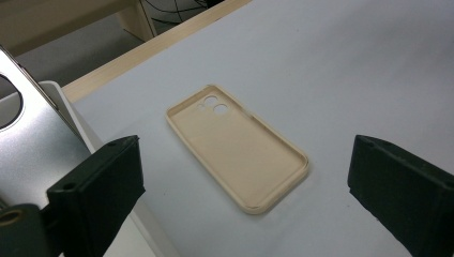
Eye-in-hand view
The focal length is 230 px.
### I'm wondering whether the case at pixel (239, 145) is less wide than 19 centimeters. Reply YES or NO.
YES

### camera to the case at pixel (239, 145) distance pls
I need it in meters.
I'd estimate 0.25 meters.

